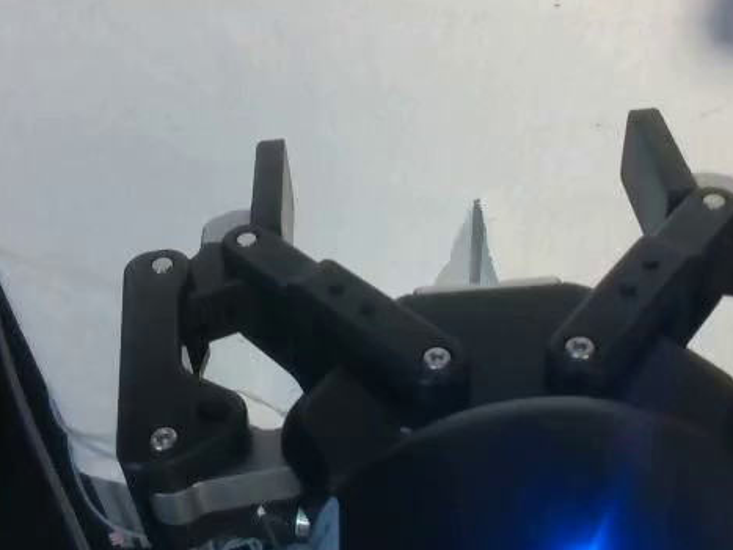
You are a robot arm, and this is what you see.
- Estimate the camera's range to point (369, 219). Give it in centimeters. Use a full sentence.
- Measured from the camera, point (369, 219) is 72 cm away.
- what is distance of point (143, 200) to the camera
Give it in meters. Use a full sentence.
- Looking through the camera, point (143, 200) is about 0.70 m away.
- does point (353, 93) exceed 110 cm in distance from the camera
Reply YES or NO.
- NO.
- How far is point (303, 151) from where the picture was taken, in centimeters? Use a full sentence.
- From the lens, point (303, 151) is about 67 cm away.
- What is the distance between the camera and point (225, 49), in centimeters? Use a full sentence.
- Measured from the camera, point (225, 49) is 61 cm away.
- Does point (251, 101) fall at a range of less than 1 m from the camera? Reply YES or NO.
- YES.
